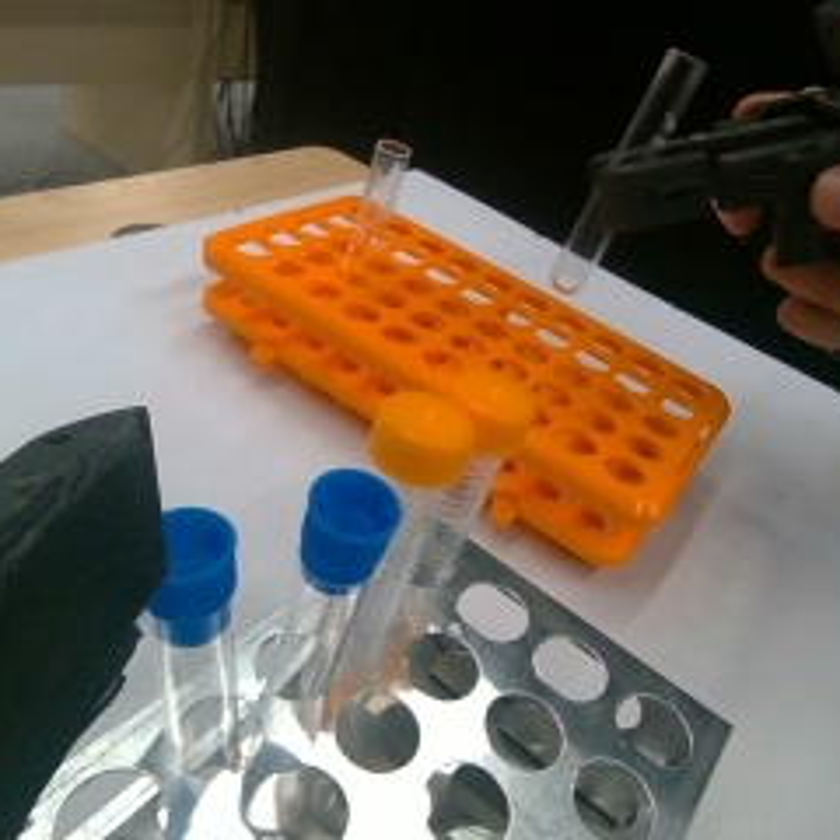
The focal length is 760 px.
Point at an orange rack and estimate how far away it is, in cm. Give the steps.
Position in the image: (379, 316)
Edges: (212, 236), (681, 494)
Apparent size = √((681 - 212)² + (494 - 236)²) = 535 px
True size ≈ 24.2 cm
Distance = focal length · true size / apparent size = 760 · 24.2 / 535 = 34.4 cm
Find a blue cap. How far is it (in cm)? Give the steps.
Position in the image: (355, 512)
Edges: (351, 470), (351, 586)
Apparent size = 586 - 470 = 116 px
True size ≈ 2.0 cm
Distance = focal length · true size / apparent size = 760 · 2.0 / 116 = 13.1 cm
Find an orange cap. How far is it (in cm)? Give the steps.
Position in the image: (421, 442)
Edges: (373, 427), (471, 451)
Apparent size = √((471 - 373)² + (451 - 427)²) = 101 px
True size ≈ 2.1 cm
Distance = focal length · true size / apparent size = 760 · 2.1 / 101 = 15.8 cm
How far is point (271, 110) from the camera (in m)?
1.41
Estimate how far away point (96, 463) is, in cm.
7.5
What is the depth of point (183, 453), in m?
0.31
